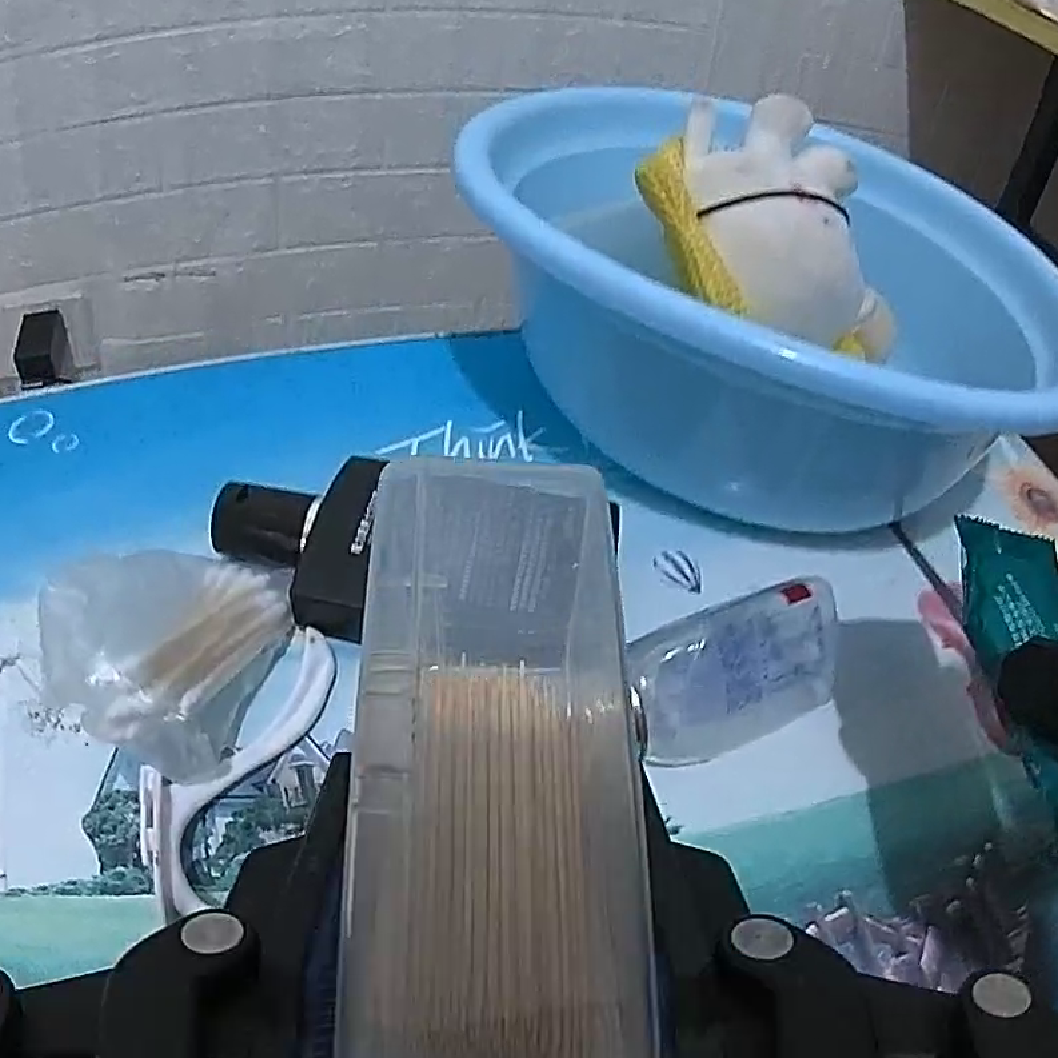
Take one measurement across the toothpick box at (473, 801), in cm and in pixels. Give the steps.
Physical span ≈ 3.2 cm
Edges: (350, 801), (643, 801)
Span in the image = 643 - 350 = 293 px
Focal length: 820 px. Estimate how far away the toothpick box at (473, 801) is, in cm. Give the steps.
Distance from the camera = focal length · physical span / span in the image = 820 · 3.2 / 293 = 9.0 cm
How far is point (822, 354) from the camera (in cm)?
18.3
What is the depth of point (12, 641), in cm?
22.3
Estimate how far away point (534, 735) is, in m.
0.090
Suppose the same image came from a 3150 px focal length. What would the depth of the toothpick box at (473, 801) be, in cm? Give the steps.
Distance from the camera = focal length · physical span / span in the image = 3150 · 3.2 / 293 = 34.4 cm
